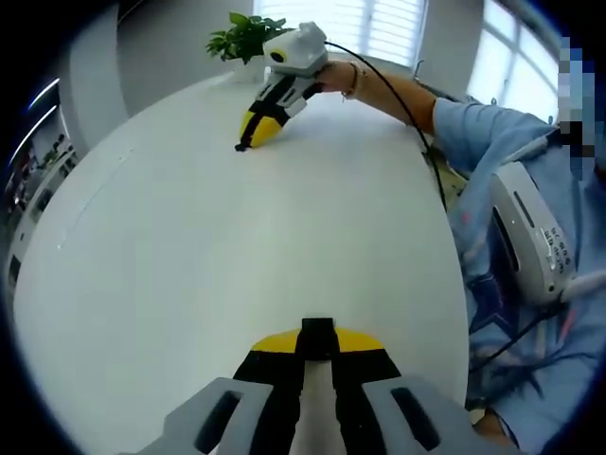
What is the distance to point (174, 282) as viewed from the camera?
13.3 cm

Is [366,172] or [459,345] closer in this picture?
[459,345]

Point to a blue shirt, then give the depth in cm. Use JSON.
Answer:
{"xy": [478, 200], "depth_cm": 18.9}

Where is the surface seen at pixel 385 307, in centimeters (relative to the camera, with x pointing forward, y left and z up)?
(13.6, -5.4, -5.1)

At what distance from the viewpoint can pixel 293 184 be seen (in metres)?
0.209

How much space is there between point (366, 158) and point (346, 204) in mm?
105

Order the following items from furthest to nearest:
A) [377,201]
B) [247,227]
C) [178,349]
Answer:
[377,201] → [247,227] → [178,349]

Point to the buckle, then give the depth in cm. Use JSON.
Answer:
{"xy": [318, 327], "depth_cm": 11.6}

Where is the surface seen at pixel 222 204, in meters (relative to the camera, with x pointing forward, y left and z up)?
(0.185, 0.092, 0.035)

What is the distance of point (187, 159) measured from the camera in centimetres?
23.6

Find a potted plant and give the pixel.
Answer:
(241, 35)

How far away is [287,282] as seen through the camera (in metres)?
0.144

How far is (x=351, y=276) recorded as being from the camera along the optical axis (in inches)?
5.91

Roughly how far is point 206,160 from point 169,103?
0.672 metres

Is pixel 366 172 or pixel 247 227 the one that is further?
pixel 366 172

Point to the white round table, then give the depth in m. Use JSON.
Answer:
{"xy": [218, 246], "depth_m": 0.156}

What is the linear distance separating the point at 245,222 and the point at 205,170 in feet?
0.378

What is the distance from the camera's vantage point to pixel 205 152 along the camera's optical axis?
247 mm

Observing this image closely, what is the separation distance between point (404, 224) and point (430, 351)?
123 millimetres

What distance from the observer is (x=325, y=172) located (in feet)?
0.739

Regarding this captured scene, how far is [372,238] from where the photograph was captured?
0.174 m
